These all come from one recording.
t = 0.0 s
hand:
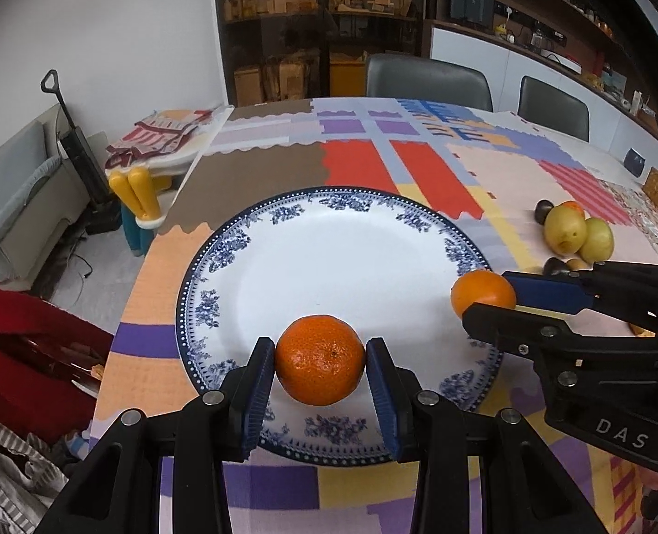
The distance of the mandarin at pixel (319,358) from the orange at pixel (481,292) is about 8 cm.
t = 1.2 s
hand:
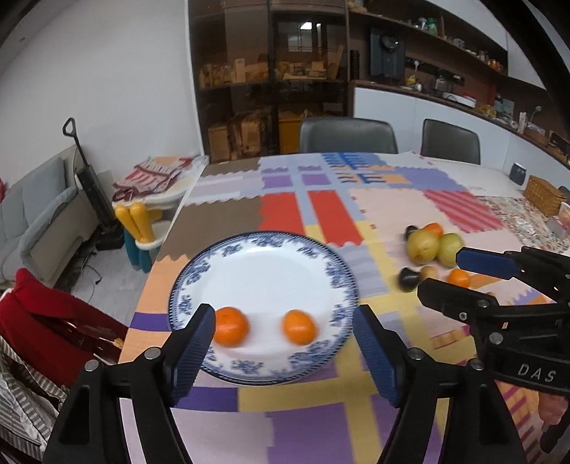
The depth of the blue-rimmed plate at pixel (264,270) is 29 cm.
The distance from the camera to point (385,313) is 23 cm.
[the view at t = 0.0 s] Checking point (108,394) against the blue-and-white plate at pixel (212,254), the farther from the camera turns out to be the blue-and-white plate at pixel (212,254).
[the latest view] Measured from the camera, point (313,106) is 128 cm away.
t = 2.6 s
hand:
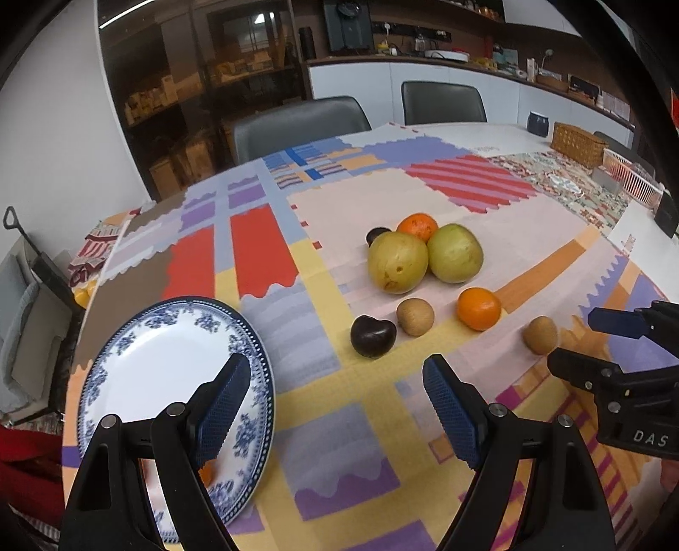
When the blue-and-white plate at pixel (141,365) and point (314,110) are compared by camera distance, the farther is point (314,110).
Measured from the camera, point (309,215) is 32 cm away.
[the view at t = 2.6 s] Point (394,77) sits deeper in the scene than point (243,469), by 78 cm.
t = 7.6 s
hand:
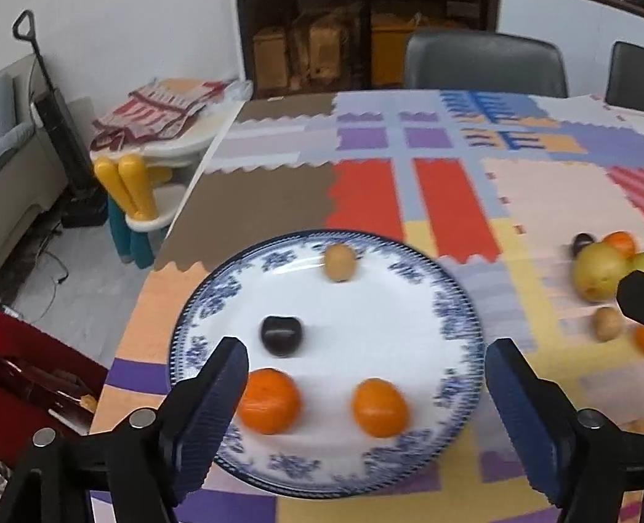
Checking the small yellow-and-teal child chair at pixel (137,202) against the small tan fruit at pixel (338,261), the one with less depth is the small tan fruit.
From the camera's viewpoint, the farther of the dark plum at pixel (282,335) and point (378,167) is point (378,167).
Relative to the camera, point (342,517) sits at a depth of 18 cm.
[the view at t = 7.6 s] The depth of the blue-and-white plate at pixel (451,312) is 26 cm.
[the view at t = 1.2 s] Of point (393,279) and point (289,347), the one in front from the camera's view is point (289,347).
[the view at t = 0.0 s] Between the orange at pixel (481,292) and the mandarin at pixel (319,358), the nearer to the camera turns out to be the mandarin.
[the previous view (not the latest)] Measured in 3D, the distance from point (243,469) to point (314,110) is 73 cm.
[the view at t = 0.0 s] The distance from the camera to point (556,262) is 18 cm.
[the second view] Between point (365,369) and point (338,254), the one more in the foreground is point (365,369).
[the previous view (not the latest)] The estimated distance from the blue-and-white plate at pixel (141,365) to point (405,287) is 24 cm.
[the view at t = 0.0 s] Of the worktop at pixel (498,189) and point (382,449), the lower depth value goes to point (382,449).
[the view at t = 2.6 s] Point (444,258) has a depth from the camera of 19 cm.
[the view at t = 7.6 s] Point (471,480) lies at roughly 18 cm from the camera.
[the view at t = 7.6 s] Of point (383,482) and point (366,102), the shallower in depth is point (383,482).
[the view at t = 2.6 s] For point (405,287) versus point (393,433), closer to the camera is point (393,433).
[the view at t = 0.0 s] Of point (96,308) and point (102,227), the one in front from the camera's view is point (96,308).
